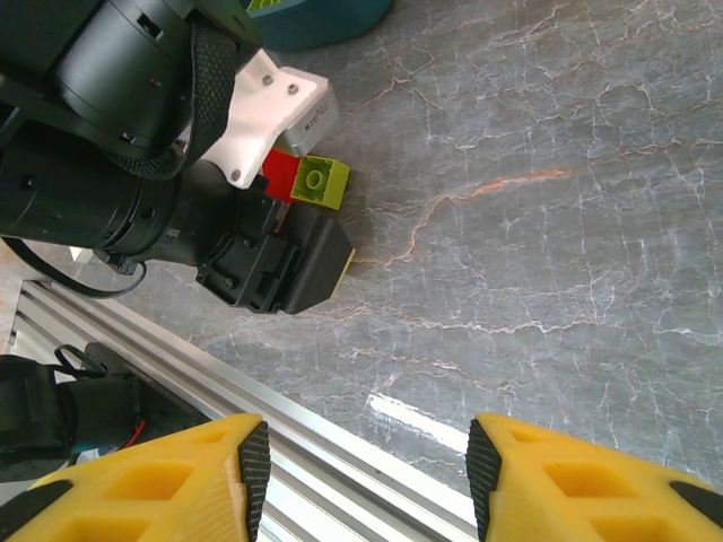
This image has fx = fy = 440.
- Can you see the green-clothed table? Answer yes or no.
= No.
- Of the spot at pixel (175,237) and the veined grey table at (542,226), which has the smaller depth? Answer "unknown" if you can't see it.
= spot at pixel (175,237)
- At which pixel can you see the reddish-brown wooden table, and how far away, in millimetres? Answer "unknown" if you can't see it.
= unknown
